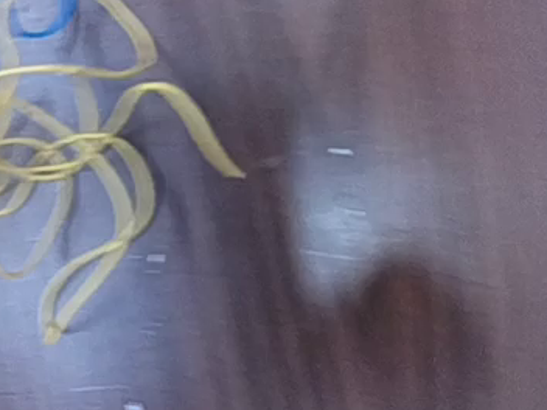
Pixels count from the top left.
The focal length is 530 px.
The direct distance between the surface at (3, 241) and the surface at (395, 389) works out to 16.1 cm.
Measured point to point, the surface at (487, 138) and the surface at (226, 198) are 10.0 cm apart.
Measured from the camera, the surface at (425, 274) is 18.9 cm away.
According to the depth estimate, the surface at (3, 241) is 18.4 cm from the camera.
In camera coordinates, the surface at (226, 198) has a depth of 18.6 cm.
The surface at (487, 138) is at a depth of 18.8 cm.
